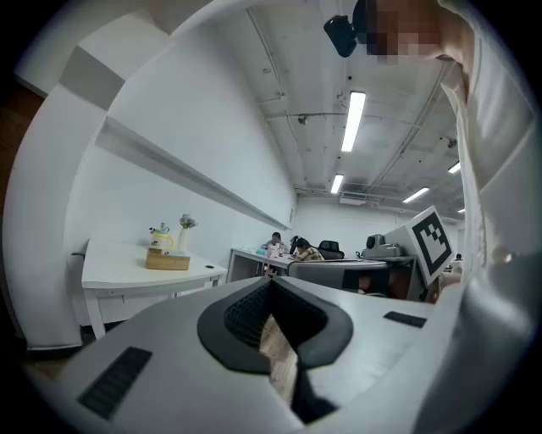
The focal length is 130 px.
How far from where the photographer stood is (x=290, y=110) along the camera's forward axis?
186.0cm

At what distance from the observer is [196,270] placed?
68.1 cm

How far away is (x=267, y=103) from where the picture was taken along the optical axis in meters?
1.78

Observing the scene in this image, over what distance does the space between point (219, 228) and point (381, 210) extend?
568.9cm

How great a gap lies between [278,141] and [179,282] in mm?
3027

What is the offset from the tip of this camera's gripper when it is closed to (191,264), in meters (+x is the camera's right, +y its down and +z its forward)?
(-0.543, 0.281, 0.656)

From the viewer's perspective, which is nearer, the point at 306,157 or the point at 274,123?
the point at 274,123

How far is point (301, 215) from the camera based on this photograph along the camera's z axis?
5.02 metres

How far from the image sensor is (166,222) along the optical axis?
0.94 meters

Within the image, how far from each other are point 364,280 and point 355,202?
16.632ft

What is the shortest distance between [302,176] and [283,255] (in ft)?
9.10

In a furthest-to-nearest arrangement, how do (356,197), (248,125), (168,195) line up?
(356,197), (248,125), (168,195)

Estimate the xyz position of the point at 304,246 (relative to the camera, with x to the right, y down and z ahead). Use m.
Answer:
(0.501, 0.452, 1.802)

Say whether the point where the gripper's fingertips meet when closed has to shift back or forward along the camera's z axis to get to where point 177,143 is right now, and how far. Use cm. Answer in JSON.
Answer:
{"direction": "forward", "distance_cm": 68.3}

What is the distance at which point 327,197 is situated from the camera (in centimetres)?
490.0

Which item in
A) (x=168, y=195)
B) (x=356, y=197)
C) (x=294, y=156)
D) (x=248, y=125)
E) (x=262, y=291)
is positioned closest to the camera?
(x=262, y=291)

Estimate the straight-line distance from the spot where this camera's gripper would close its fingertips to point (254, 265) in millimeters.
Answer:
2641

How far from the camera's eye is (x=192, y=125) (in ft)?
2.85

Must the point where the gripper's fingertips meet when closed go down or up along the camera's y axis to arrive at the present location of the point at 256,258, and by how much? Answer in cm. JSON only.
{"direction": "down", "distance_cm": 54.7}

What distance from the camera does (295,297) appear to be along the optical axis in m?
0.07

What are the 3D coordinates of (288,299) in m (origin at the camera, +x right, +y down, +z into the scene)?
(0.013, 0.060, 0.081)

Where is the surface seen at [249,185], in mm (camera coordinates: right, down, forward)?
(-305, -446, 1851)

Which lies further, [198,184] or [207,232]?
[207,232]

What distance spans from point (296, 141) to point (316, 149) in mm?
645

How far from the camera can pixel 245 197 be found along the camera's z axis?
178.3 cm

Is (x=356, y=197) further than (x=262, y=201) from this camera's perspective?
Yes

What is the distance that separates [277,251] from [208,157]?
1.46 m
